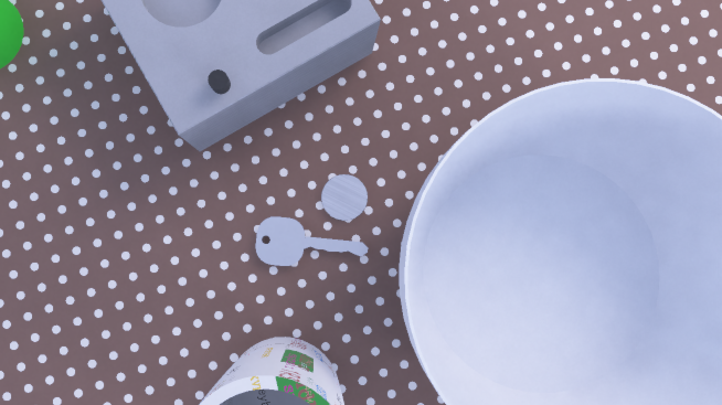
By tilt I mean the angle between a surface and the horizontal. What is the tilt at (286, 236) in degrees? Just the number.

0

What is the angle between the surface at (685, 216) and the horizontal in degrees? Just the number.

68

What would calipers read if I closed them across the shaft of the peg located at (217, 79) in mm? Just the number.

8

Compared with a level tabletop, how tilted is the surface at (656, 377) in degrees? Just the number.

67

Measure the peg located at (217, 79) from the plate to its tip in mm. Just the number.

8

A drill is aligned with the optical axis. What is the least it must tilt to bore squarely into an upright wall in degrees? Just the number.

85

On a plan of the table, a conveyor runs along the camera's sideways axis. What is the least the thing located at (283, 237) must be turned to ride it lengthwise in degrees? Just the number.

5

